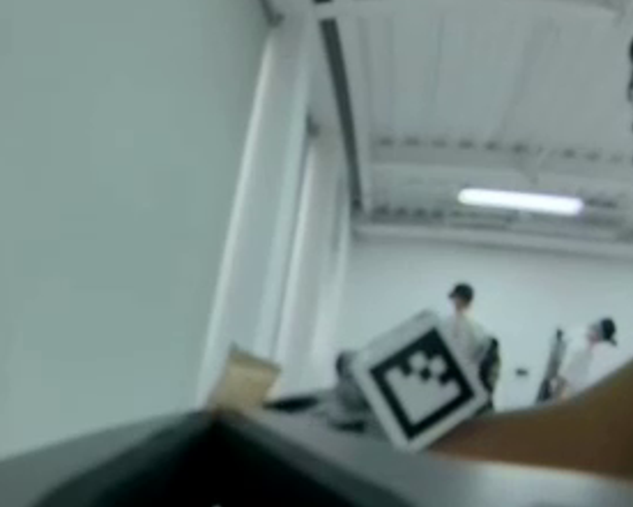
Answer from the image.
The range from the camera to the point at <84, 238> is fifty-four centimetres.
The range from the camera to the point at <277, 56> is one hundred forty-three centimetres.
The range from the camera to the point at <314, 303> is two hundred sixteen centimetres.
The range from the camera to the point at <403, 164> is three hundred two centimetres.
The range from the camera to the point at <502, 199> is three hundred eleven centimetres.
